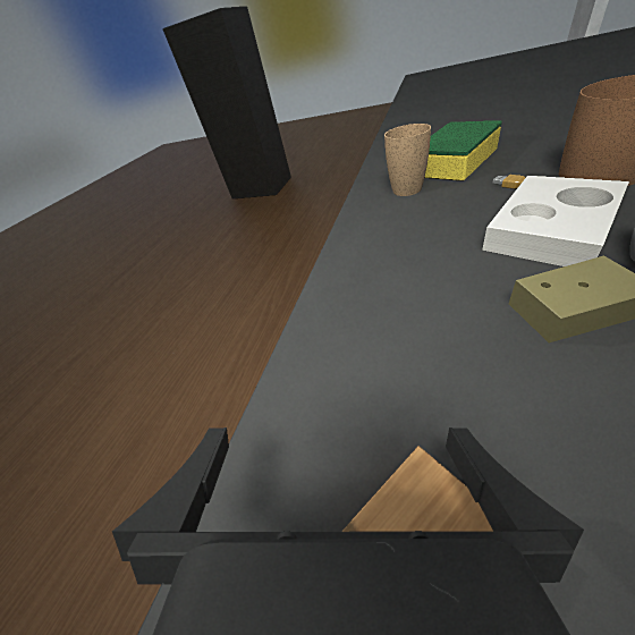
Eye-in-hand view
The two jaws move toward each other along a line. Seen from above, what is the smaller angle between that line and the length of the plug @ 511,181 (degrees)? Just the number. 49
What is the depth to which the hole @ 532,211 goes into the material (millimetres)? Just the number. 12
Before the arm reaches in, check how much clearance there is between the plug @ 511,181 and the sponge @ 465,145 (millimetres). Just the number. 34
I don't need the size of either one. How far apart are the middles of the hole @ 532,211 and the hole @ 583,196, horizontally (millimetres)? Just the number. 47
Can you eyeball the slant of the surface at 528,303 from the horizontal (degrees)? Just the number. 90
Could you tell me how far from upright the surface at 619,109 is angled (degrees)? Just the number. 1
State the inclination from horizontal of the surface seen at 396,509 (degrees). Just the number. 0
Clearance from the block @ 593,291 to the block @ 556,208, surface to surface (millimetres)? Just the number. 12
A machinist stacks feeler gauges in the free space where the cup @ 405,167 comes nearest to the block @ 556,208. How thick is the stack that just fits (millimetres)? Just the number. 106
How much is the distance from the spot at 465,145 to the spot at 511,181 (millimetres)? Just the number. 75
